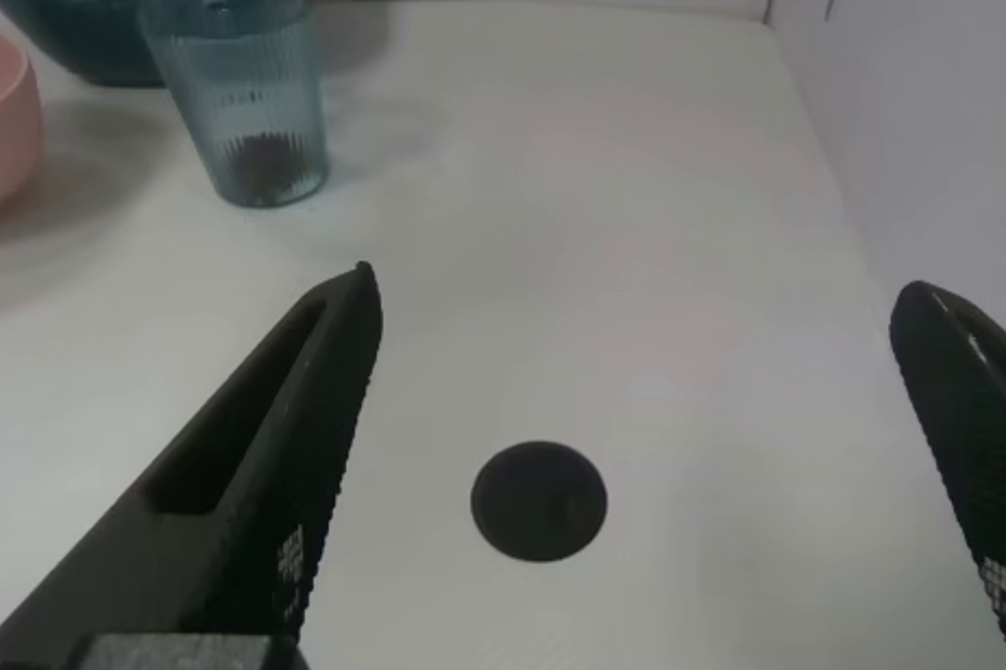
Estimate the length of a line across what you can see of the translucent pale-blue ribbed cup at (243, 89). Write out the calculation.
Physical span ≈ 7.4 cm
Edges: (178, 110), (313, 67)
Span in the image = √((313 − 178)² + (110 − 67)²) = 142 px
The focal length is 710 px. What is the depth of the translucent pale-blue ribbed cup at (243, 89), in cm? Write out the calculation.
Distance = focal length × physical span / span in the image = 710 × 7.4 / 142 = 37.0 cm
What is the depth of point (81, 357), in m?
0.34
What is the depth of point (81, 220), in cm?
40.9
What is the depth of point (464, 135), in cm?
49.9
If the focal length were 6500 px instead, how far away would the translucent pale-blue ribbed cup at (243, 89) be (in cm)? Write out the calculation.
Distance = focal length × physical span / span in the image = 6500 × 7.4 / 142 = 338.7 cm
